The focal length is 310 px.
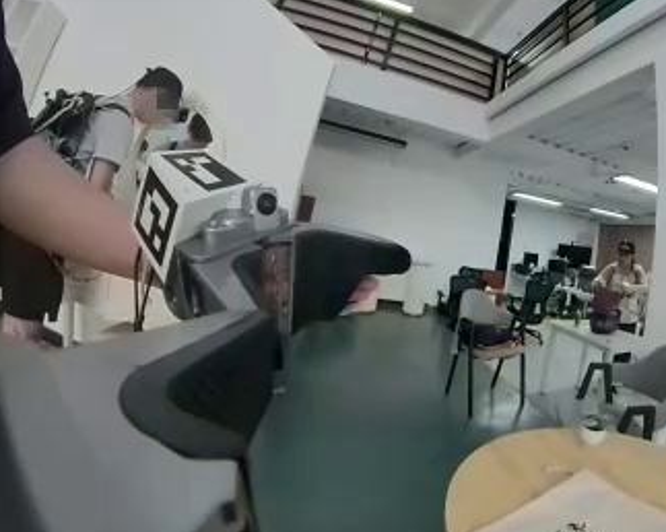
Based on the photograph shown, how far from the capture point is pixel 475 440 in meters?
1.759

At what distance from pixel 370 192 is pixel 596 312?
316.1cm

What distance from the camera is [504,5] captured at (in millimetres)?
3106

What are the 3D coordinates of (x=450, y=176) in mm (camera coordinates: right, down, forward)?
(1686, -1294, 4304)

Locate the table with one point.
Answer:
[512,481]

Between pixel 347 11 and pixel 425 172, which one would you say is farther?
pixel 425 172

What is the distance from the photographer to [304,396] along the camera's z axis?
222.3cm

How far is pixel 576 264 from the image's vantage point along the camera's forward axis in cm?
517.7

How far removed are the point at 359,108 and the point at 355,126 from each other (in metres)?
0.913

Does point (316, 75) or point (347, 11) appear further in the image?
point (347, 11)

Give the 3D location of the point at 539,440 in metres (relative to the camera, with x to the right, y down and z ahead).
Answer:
(0.439, 0.455, 0.641)

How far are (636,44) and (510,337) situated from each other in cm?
223.4

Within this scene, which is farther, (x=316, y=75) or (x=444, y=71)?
(x=444, y=71)

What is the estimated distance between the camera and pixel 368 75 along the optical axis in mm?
3024

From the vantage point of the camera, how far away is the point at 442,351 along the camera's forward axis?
10.402 ft

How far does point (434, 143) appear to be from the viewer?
4214mm

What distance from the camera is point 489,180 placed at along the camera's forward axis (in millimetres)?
4335

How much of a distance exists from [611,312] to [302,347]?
9.057ft
